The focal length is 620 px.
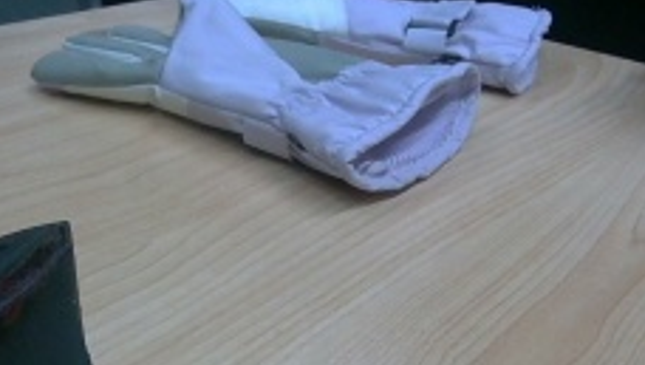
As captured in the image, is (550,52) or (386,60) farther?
(550,52)

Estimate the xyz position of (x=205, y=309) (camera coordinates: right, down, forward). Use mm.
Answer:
(-38, 42, 198)

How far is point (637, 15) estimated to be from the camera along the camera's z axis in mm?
522

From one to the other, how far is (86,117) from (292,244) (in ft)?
0.547

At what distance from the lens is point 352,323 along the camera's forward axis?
19.4cm

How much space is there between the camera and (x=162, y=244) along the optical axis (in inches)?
9.10

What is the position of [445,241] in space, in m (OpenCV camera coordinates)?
(0.048, 0.023, 0.239)

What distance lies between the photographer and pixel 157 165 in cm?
28.7

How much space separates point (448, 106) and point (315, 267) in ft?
0.426

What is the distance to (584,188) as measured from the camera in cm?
28.0

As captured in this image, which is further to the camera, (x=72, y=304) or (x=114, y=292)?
(x=114, y=292)

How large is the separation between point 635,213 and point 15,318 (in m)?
0.254

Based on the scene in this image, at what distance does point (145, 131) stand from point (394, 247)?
157 mm

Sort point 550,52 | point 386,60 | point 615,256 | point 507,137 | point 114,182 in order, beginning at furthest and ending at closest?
point 550,52
point 386,60
point 507,137
point 114,182
point 615,256

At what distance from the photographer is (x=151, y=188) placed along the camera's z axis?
10.59 inches

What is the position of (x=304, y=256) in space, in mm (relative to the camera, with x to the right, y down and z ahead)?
(-7, 27, 227)

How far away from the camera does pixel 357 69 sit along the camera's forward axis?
0.322 meters

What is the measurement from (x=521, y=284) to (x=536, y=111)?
0.171 metres

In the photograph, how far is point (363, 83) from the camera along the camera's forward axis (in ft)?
0.995

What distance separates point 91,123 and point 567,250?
24.3cm

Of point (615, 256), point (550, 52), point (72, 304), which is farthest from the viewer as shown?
point (550, 52)

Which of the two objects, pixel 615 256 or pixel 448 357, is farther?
pixel 615 256

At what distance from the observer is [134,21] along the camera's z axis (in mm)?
518
